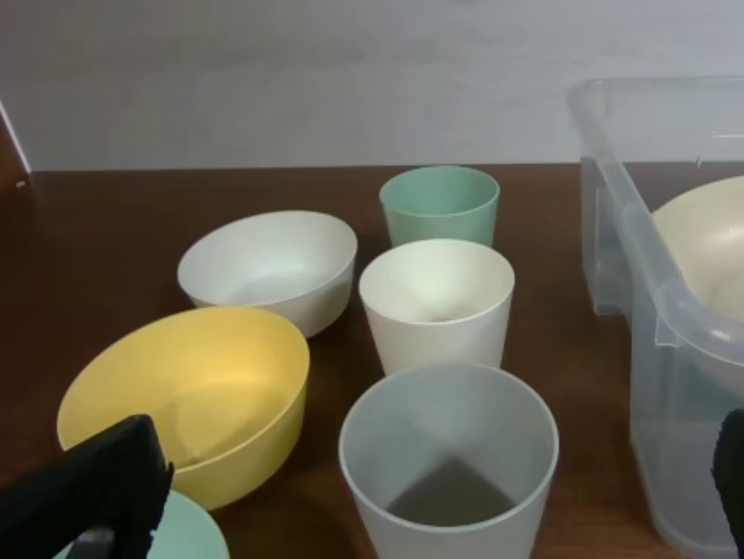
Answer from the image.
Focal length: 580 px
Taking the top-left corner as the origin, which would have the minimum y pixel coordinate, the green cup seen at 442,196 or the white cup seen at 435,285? the green cup
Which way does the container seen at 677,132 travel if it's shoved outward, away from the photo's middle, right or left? right
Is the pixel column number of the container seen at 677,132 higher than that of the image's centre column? yes
